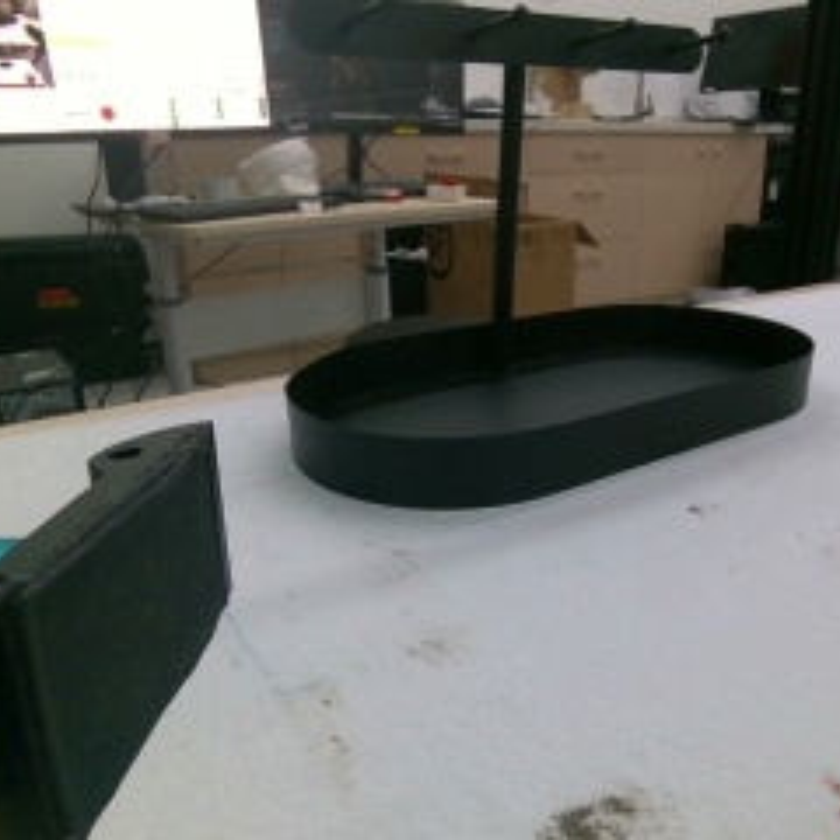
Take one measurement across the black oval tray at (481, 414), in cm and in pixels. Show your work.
True size ≈ 25.4 cm
Edges: (291, 442), (807, 368)
Size in pixels = sqrt((807 - 291)^2 + (442 - 368)^2) = 521 px
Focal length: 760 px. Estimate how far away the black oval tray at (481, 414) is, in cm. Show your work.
Distance from the camera = focal length * true size / size in pixels = 760 * 25.4 / 521 = 37.1 cm
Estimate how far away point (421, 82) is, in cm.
194.5
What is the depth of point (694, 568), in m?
0.257
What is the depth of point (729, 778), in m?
0.173
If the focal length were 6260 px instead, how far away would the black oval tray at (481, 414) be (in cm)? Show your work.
Distance from the camera = focal length * true size / size in pixels = 6260 * 25.4 / 521 = 305.2 cm
